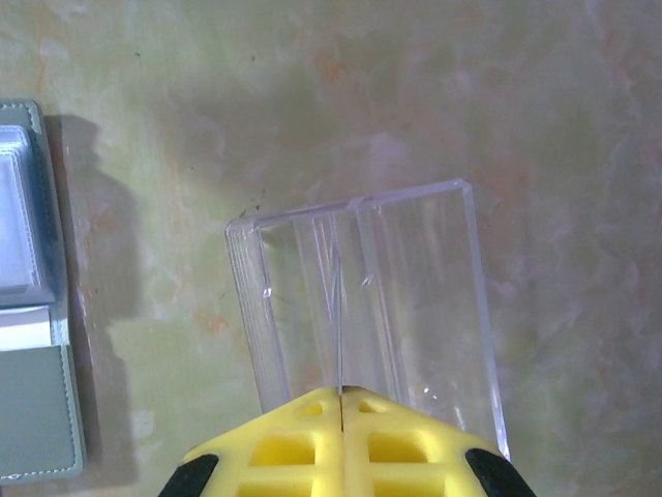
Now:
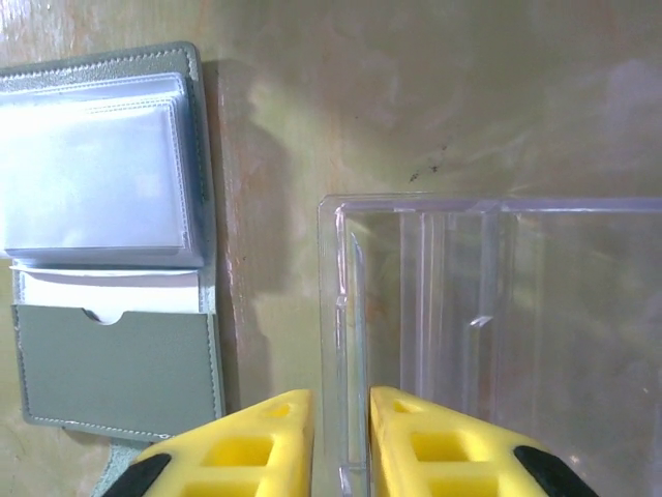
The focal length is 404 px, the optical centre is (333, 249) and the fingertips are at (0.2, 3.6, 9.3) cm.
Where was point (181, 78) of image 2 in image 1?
[23, 130]
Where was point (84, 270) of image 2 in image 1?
out of view
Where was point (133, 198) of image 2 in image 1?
out of view
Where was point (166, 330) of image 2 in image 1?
[14, 367]
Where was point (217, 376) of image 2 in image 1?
[74, 403]
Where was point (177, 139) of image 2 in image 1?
[21, 186]
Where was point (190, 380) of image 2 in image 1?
[44, 412]
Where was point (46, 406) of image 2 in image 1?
out of view
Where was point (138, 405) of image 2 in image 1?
out of view
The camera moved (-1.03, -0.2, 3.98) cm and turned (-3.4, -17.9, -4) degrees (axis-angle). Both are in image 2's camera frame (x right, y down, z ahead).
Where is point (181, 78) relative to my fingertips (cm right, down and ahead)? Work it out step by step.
Same point in image 1: (23, 130)
Lens distortion: small
Corrected for the turn = (23, 130) rotated by (3.4, 17.9, 4) degrees = (193, 110)
Shift in y = 110 - 78 = 32 px
Pixels from centre = 110 - 249 = -139 px
Depth = (focal length * move down - pixels from centre * move ahead) / shift = (404 * (-0.2) - (-139) * 3.98) / 32 = (-80.8 - (-553.22)) / 32 = 472.42 / 32 = 14.8 cm
Right of the camera = (x - centre x) * depth / focal length = (181 - 333) * 14.8 / 404 = -5.6 cm
Down from the camera = (y - centre y) * depth / focal length = (78 - 249) * 14.8 / 404 = -6.3 cm
Offset = (right, down, depth) - fingertips = (-5.6, -6.3, 14.8) - (0.2, 3.6, 9.3) = (-5.8, -9.9, 5.5) cm
Is that point where the fingertips would close? no
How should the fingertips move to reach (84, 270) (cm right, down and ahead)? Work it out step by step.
Same point in image 1: out of view, so can't triangulate
Estimated depth ≈ 16.7 cm
Right of the camera = (x - centre x) * depth / focal length = (84 - 333) * 16.7 / 404 = -10.3 cm
Down from the camera = (y - centre y) * depth / focal length = (270 - 249) * 16.7 / 404 = 0.9 cm
Offset = (right, down, depth) - fingertips = (-10.3, 0.9, 16.7) - (0.2, 3.6, 9.3) = (-10.5, -2.7, 7.4) cm
Is that point where the fingertips would close? no
